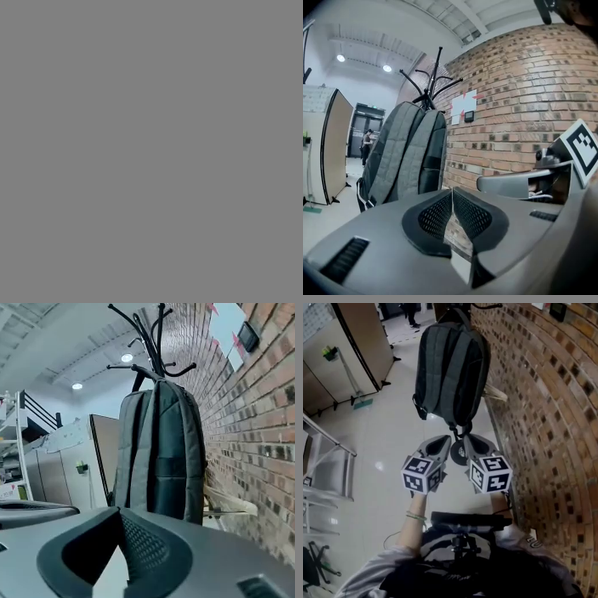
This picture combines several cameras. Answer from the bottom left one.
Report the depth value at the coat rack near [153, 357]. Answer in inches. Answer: 16.6
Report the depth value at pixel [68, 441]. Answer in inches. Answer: 76.7
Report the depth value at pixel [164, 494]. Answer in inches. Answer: 10.6
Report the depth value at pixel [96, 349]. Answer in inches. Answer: 153.4
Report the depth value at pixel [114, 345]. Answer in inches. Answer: 158.4
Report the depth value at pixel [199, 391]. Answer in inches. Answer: 48.5
